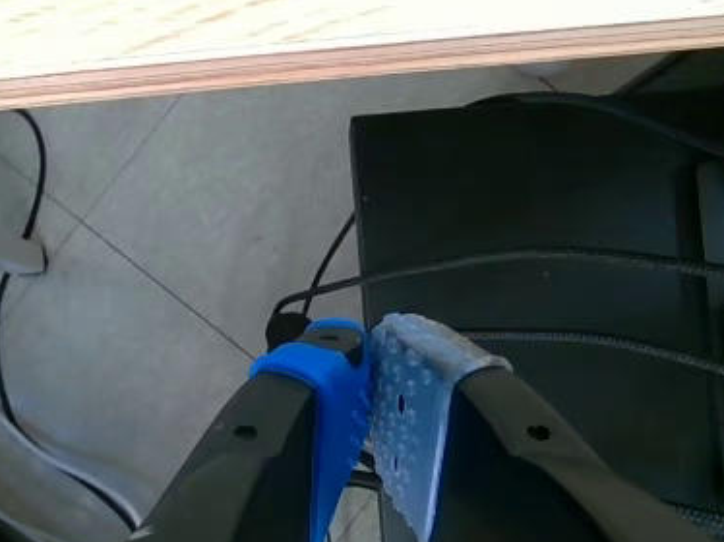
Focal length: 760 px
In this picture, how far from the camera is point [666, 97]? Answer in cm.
Around 38 cm.
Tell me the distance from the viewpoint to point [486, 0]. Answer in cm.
Approximately 14 cm.
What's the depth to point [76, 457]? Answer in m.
Roughly 0.83 m.
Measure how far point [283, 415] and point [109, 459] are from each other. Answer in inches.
About 32 in, straight-line.
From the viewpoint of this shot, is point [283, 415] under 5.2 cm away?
No
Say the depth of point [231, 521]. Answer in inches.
Somewhere near 3 in.
